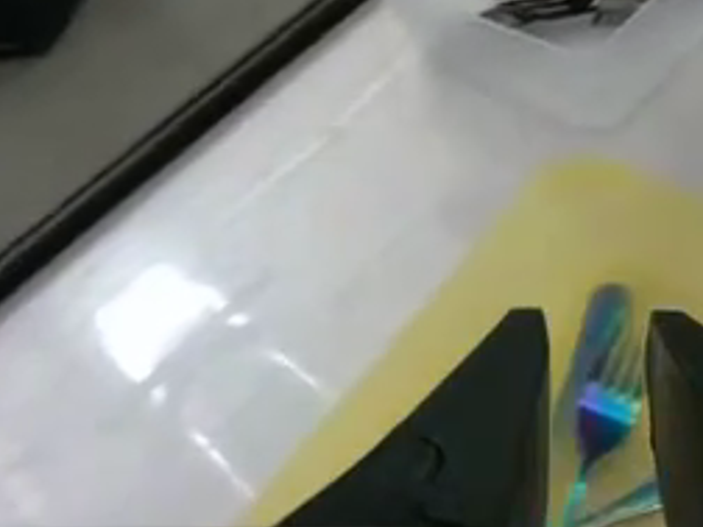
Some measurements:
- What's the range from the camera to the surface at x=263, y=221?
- 0.554 meters
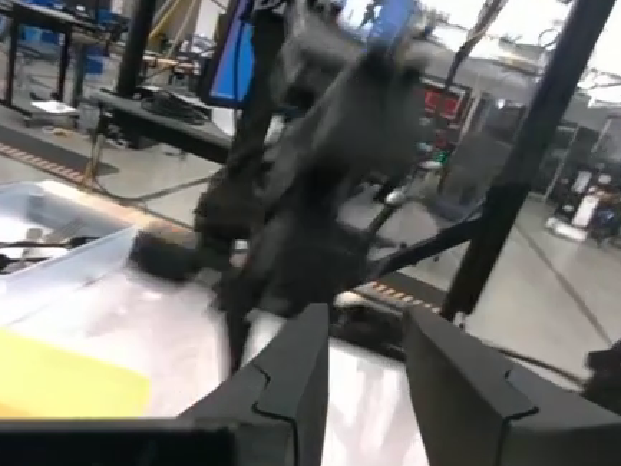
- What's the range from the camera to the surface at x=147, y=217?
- 0.859 meters
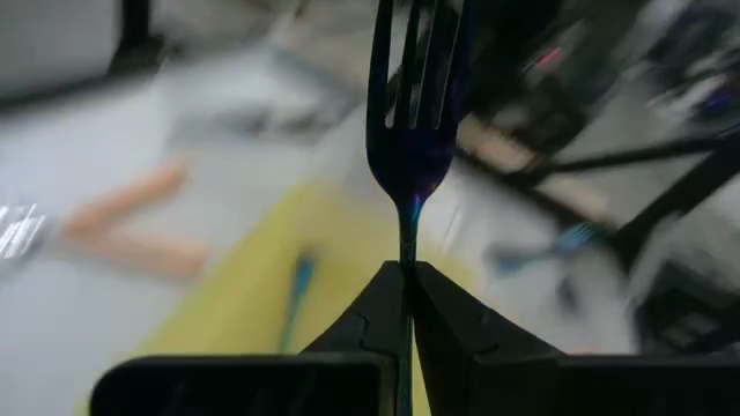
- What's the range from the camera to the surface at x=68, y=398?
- 0.228 meters
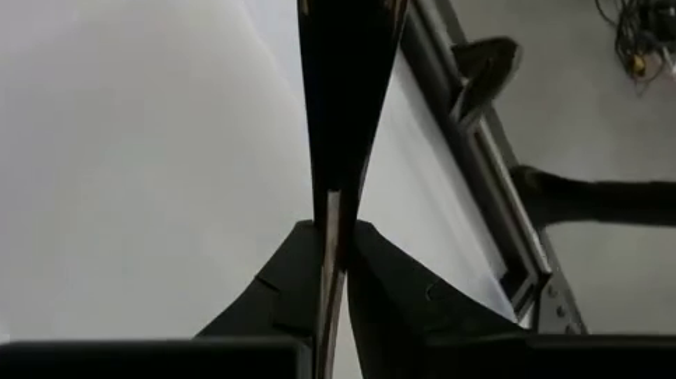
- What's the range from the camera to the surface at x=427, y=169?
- 0.299 meters
